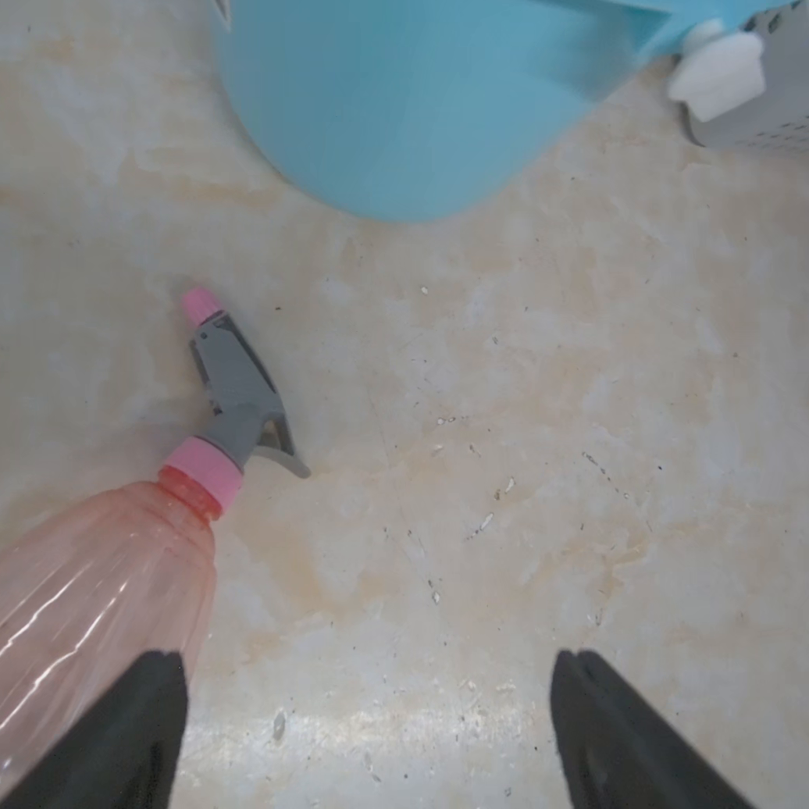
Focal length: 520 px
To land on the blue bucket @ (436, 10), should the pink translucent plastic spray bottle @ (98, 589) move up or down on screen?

up

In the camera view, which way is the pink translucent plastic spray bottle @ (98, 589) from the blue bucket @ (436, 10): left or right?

left

